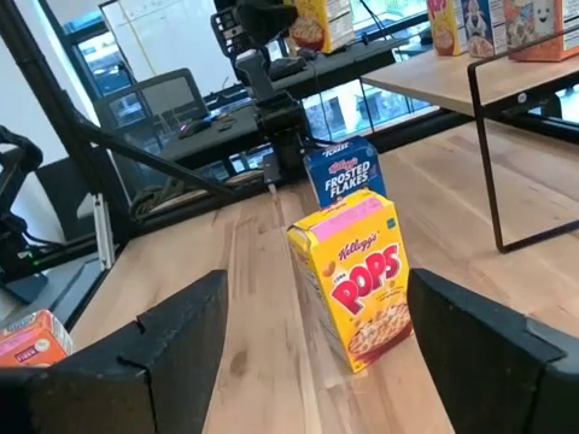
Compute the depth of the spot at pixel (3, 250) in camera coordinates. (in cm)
Looks like 77.8 centimeters.
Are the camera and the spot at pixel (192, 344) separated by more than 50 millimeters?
Yes.
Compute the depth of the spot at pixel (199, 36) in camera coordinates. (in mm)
Looks like 3112 millimeters.
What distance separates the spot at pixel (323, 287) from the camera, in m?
The depth is 0.273 meters.
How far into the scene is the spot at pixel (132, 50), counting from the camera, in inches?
Around 122.8 inches.
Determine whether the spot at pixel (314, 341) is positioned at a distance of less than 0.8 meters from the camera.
Yes.
